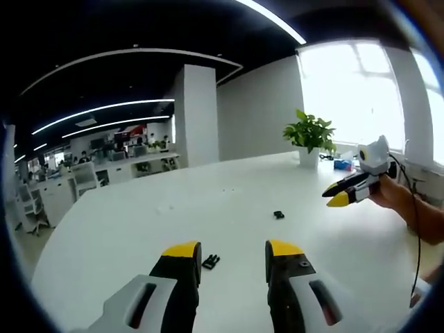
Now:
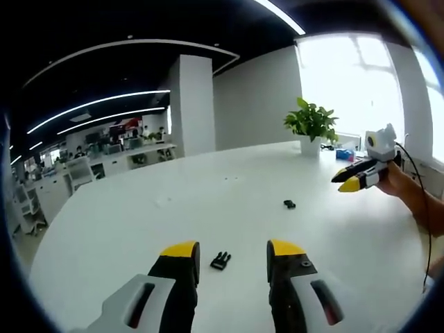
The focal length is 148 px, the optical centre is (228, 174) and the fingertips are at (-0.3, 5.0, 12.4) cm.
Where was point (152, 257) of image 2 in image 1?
[154, 257]
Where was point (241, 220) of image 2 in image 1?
[236, 228]
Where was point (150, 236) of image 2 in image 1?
[153, 240]
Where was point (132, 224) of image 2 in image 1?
[136, 229]
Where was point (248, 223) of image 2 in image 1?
[242, 231]
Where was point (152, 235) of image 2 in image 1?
[155, 239]
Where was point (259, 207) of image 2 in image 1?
[254, 217]
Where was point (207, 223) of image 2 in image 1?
[205, 230]
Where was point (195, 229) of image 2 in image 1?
[195, 234]
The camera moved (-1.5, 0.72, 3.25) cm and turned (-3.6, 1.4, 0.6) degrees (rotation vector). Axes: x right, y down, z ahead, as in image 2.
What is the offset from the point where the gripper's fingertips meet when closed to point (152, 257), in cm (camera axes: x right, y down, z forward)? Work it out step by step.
In image 1: (154, 257)
Lens distortion: too large to triangulate
Estimated depth ≈ 18.1 cm
Right of the camera ≈ -11.9 cm
Down from the camera ≈ 12.9 cm
Offset = (right, down, depth) − fingertips = (-11.9, 12.9, 18.1) − (-0.3, 5.0, 12.4) = (-11.6, 7.9, 5.7) cm
Is that point where the fingertips would close? no
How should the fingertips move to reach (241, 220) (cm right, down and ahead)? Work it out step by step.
In image 1: (236, 228)
Lens distortion: small
With the camera's turn undone = (236, 228) rotated by (3.6, -1.4, -0.6) degrees = (233, 218)
Shift in x = 233 − 241 = -8 px, too small to triangulate
Estimated depth ≈ 27.5 cm
Right of the camera ≈ 2.3 cm
Down from the camera ≈ 9.0 cm
Offset = (right, down, depth) − fingertips = (2.3, 9.0, 27.5) − (-0.3, 5.0, 12.4) = (2.6, 4.0, 15.1) cm
Is that point where the fingertips would close? no
